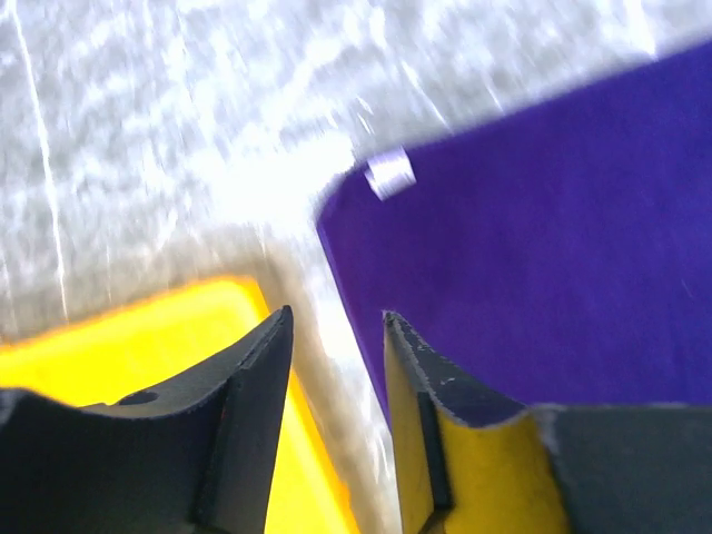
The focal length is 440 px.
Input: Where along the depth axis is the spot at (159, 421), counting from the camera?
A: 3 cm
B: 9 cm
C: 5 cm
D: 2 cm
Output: C
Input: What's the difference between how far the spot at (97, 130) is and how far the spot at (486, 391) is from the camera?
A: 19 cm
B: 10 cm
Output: A
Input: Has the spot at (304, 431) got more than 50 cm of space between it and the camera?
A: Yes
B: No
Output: B
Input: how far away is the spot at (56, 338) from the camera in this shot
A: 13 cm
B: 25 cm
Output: B
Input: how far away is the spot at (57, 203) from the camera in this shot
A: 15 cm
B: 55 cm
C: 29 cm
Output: C
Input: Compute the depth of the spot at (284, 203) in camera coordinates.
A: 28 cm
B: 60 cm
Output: A
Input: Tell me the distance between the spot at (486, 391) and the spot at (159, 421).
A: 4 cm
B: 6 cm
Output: B
